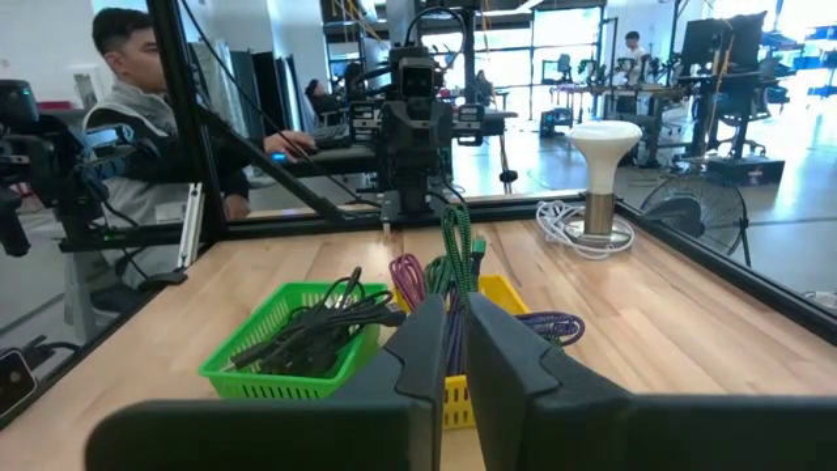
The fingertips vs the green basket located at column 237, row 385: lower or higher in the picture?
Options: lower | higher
higher
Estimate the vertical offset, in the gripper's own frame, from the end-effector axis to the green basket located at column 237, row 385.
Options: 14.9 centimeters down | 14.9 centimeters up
14.9 centimeters down
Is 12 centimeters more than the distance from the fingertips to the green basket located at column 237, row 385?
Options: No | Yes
No
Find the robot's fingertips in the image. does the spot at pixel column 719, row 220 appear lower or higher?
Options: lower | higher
higher
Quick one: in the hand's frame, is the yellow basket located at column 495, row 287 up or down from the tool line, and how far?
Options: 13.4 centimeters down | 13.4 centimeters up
13.4 centimeters down
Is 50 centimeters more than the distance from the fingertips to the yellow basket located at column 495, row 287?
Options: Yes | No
Yes
